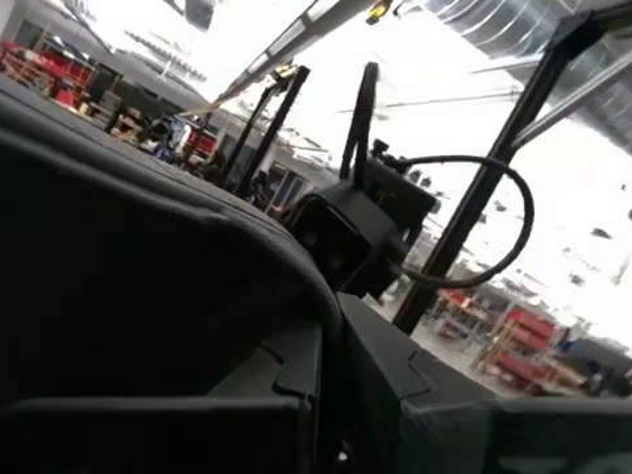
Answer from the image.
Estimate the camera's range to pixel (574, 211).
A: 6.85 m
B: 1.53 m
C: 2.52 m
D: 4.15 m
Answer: D: 4.15 m
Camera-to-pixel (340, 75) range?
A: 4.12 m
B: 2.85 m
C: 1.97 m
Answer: A: 4.12 m
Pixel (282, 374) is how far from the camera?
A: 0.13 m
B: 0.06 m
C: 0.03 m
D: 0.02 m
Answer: B: 0.06 m
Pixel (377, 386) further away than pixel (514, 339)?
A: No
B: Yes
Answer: A: No
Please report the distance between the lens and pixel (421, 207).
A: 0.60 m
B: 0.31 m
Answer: B: 0.31 m
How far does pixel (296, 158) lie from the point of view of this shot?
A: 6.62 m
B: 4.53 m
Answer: B: 4.53 m
